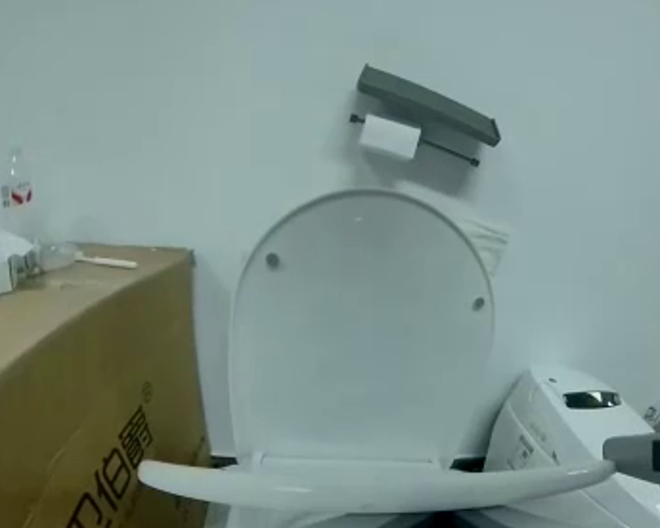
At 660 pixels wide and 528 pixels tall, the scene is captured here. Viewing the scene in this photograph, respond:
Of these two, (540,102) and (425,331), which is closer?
(425,331)

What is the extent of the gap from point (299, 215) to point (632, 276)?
3.423ft

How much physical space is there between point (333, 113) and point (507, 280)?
561 millimetres

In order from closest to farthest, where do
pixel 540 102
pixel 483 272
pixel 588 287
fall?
pixel 483 272 < pixel 540 102 < pixel 588 287

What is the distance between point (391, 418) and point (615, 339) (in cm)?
96.8

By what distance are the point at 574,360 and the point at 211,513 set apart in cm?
124.7

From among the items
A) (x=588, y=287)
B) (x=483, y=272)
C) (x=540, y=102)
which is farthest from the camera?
(x=588, y=287)

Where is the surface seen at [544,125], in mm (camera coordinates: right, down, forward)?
(472, -378, 581)

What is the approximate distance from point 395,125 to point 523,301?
21.47 inches

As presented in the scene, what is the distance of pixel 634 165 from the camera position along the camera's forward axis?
57.3 cm

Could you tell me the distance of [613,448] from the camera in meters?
0.09

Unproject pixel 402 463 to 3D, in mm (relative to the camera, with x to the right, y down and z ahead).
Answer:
(98, 317, 381)

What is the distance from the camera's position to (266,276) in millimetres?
367

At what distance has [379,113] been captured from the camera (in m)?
0.59

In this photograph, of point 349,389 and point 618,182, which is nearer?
point 349,389

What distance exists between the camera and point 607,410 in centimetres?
45.0

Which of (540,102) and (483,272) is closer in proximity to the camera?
(483,272)

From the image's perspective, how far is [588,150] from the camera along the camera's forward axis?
58.2 cm

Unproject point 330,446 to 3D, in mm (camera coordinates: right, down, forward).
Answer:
(-16, 267, 386)

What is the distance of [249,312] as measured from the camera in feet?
1.21

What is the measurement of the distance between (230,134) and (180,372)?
48.7 centimetres

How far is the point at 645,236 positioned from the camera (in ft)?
1.99

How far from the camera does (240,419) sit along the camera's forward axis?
1.242 feet
